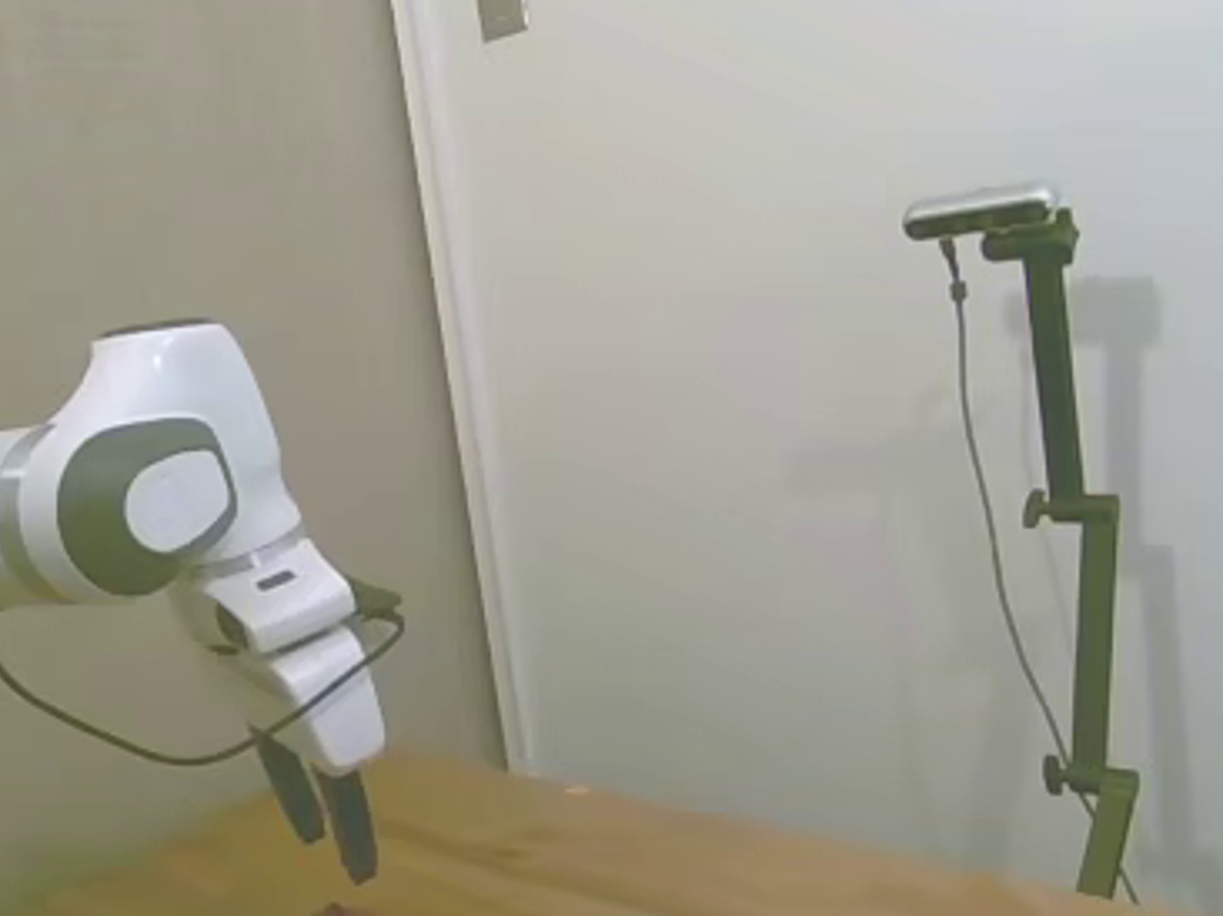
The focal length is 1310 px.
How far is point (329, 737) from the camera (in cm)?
71.6
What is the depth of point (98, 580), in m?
0.64
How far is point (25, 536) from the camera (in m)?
0.64
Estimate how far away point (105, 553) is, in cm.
63.6
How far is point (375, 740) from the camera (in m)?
0.73
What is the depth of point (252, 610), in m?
0.71
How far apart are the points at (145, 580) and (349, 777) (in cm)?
18.9
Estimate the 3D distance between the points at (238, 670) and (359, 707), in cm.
12.0
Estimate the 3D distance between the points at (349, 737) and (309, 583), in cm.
8.8
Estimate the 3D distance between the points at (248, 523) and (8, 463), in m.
0.13
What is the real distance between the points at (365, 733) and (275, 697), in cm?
6.8
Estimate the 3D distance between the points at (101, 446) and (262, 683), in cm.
19.0
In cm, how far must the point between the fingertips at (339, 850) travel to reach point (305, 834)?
3.4
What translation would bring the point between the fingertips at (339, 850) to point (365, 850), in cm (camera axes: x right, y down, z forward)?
2.3, -0.7, -3.8
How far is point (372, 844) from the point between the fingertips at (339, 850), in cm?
4.7
